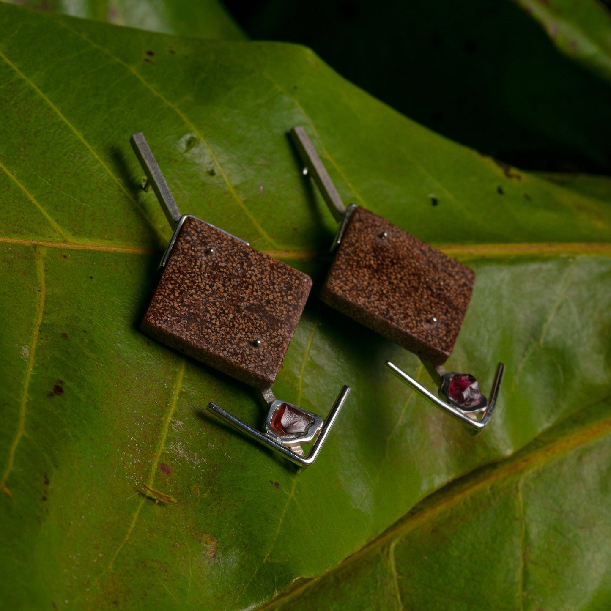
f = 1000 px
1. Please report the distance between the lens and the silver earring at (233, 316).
13.0 cm or so.
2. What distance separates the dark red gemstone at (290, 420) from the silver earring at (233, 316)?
About 1.6 cm.
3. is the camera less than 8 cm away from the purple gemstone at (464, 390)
No
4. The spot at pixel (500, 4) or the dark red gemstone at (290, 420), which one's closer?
The dark red gemstone at (290, 420) is closer to the camera.
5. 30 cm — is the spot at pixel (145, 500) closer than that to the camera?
Yes
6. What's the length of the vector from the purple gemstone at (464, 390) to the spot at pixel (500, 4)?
Roughly 8.3 cm.
